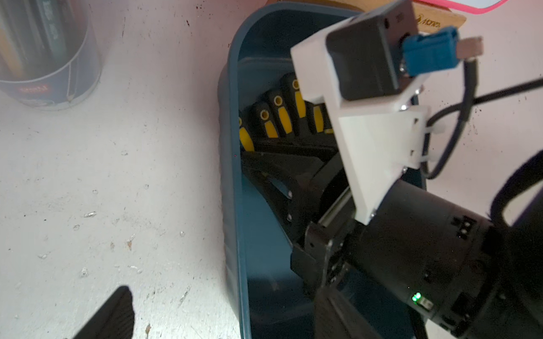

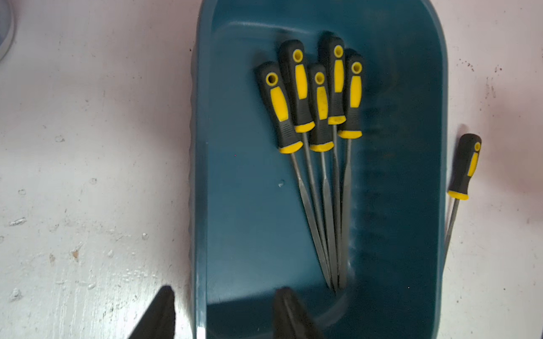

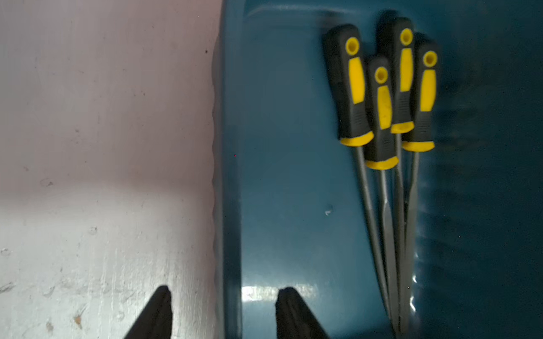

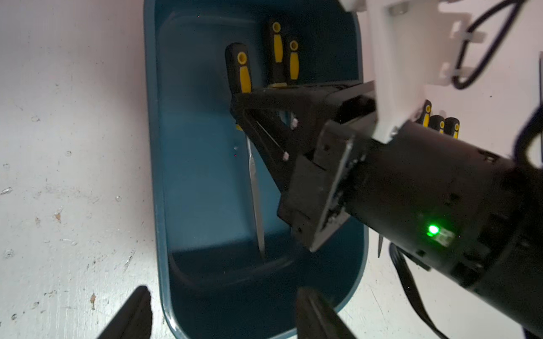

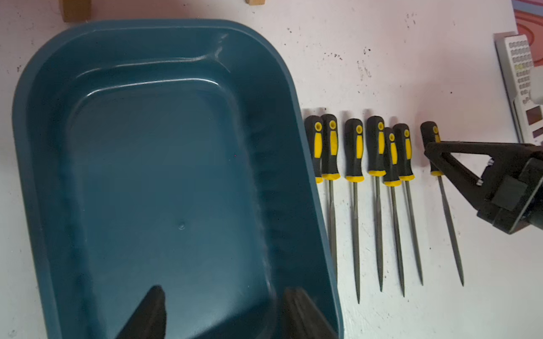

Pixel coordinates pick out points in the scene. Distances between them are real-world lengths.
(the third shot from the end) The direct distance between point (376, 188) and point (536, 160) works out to 71 mm.
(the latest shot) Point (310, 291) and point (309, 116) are 147 mm apart.
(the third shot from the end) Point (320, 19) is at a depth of 157 mm.
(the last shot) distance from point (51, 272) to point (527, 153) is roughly 386 mm
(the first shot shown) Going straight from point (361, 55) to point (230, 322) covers 213 mm.
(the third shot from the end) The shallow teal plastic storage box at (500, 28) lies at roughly 159 mm from the camera.
